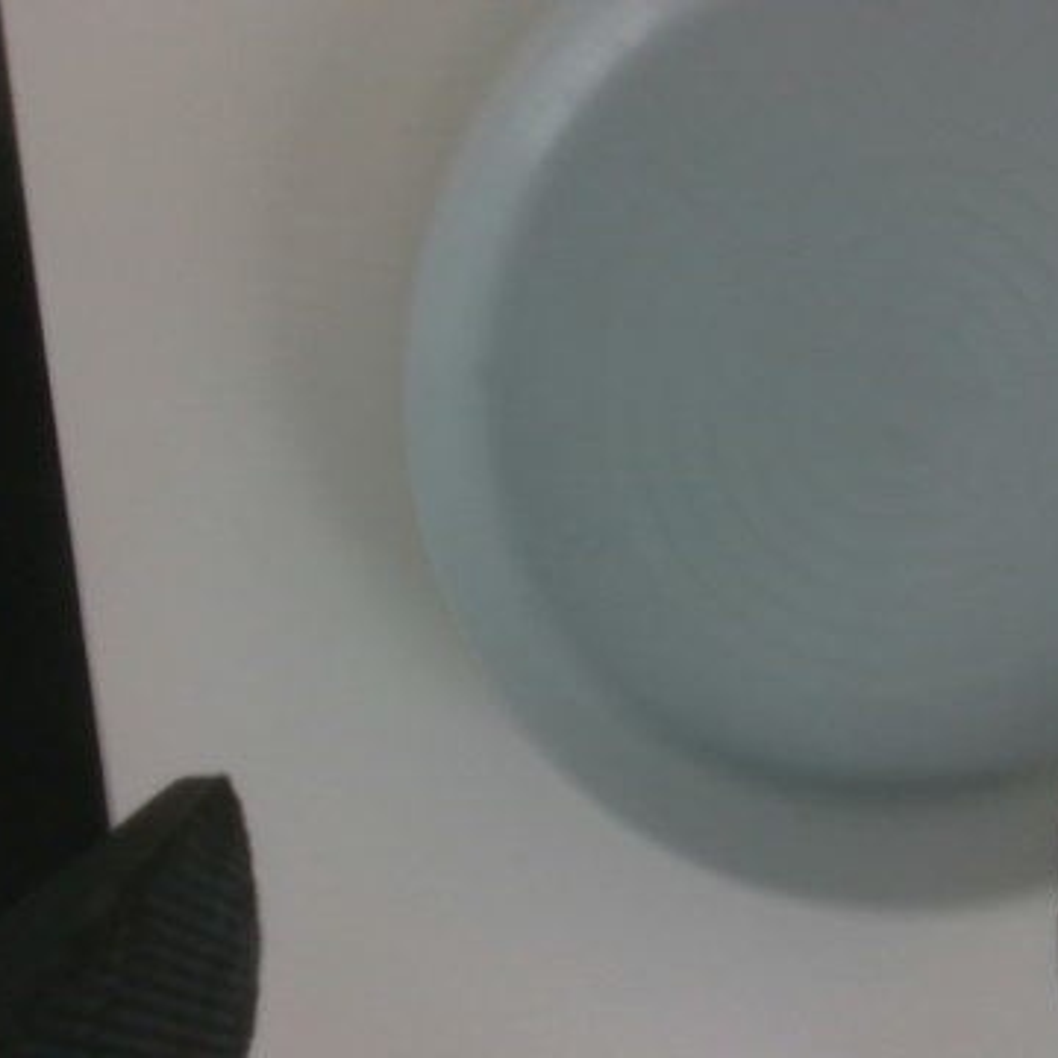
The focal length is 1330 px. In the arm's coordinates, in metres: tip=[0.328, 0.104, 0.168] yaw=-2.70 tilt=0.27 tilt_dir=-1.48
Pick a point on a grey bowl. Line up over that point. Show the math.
Grey bowl: pixel (918, 412)
Spot straight below the gripper: (578, 611)
Gap right in the image ≈ 0.066 m
Gap up in the image ≈ 0.036 m
Image right, in the arm's axes = (cos(yaw), sin(yaw)) = (cos(-2.70), sin(-2.70)) = (-0.904, -0.427)
Image up, in the arm's axes = (-sin(yaw), cos(yaw)) = (0.427, -0.904)
Move = gap right · image right + gap up · image up = 0.066 · (-0.904, -0.427) + 0.036 · (0.427, -0.904) = (-0.044, -0.061) m
New position = tip + move = (0.328, 0.104) + (-0.044, -0.061) = (0.284, 0.043) m
Length of the move = √((-0.044)² + (-0.061)²) = 0.075 m
Already lined up (within 0.02 m)? 0.075 ≥ 0.02, so no
